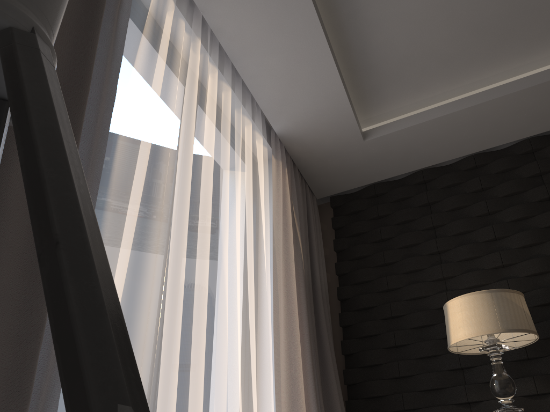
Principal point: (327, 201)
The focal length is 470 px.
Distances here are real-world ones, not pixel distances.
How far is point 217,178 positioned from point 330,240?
1.78 meters

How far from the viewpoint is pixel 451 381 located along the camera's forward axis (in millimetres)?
2956

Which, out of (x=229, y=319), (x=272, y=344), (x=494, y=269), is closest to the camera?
(x=229, y=319)

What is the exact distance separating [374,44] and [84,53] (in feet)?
6.17

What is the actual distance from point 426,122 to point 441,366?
1606 mm

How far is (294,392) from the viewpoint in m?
2.51

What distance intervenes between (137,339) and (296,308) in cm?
140

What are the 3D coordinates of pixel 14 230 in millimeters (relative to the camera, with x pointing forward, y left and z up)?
(931, 616, -58)

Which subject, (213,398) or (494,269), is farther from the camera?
(494,269)

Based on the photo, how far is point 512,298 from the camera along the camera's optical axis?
7.90 feet

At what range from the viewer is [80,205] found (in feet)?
0.84

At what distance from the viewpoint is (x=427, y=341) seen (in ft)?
10.2

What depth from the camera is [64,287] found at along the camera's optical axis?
0.22 m

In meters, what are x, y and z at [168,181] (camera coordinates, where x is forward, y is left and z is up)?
(1.83, 0.61, 0.08)

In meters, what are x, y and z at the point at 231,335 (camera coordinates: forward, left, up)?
(2.08, 0.42, -0.59)

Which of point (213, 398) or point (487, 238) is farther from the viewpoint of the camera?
point (487, 238)

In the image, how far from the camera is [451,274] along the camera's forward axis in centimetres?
323

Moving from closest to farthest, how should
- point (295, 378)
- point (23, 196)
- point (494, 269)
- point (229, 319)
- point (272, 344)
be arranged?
point (23, 196)
point (229, 319)
point (295, 378)
point (272, 344)
point (494, 269)

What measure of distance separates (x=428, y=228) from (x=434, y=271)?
0.34m

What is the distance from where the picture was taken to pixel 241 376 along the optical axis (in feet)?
7.01

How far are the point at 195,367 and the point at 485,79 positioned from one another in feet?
8.33

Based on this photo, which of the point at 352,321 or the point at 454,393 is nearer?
the point at 454,393

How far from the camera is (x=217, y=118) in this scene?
241 centimetres
